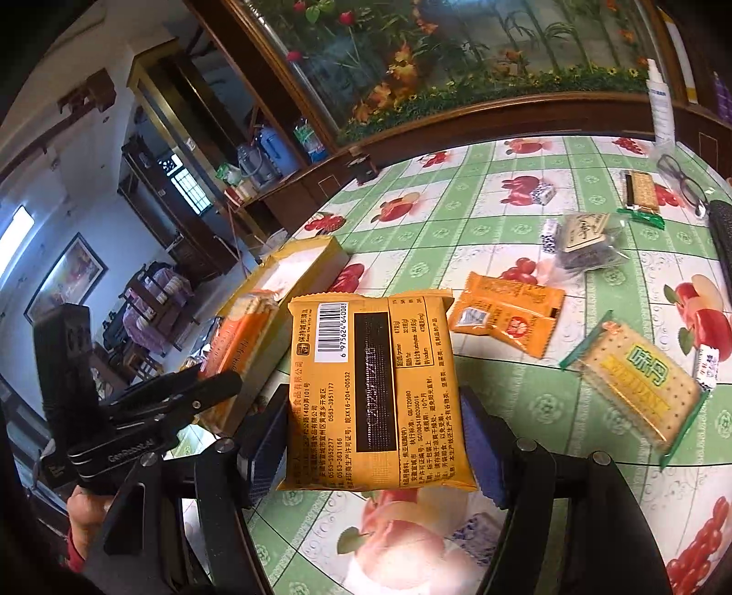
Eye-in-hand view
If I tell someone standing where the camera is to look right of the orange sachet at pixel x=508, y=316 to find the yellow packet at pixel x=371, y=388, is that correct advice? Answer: No
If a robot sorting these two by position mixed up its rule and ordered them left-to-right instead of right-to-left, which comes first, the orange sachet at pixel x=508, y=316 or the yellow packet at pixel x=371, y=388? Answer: The yellow packet
